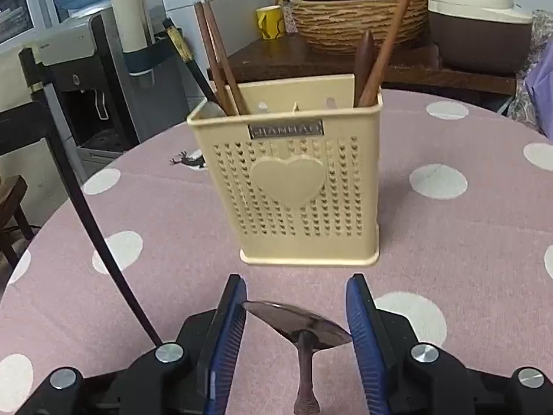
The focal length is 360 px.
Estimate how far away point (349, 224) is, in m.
0.300
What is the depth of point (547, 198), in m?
0.350
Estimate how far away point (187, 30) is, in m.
0.978
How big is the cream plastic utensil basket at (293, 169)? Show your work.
True size ≈ 16.9 cm
Edge pixels: (282, 264), (285, 79)
Size in the image = √((285 − 282)² + (264 − 79)²) = 185 px
